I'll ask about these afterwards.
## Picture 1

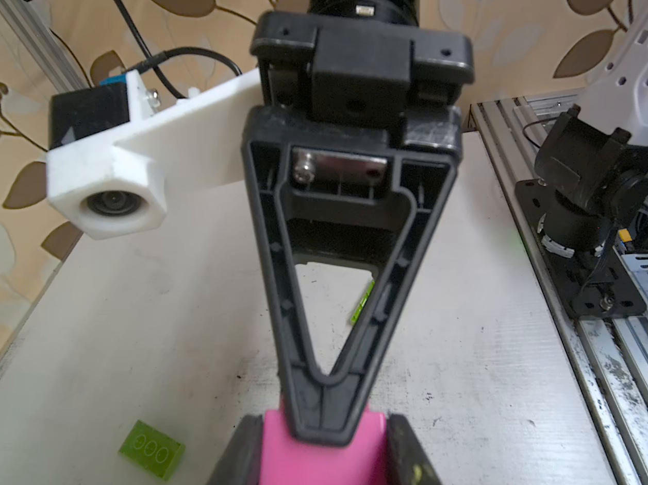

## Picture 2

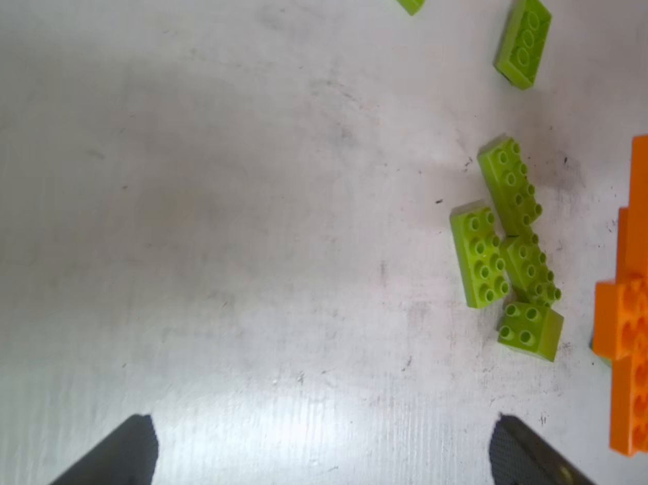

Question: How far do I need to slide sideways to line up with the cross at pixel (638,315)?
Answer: Right 14.9 cm.

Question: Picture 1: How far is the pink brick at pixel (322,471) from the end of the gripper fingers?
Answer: Approximately 1.3 cm.

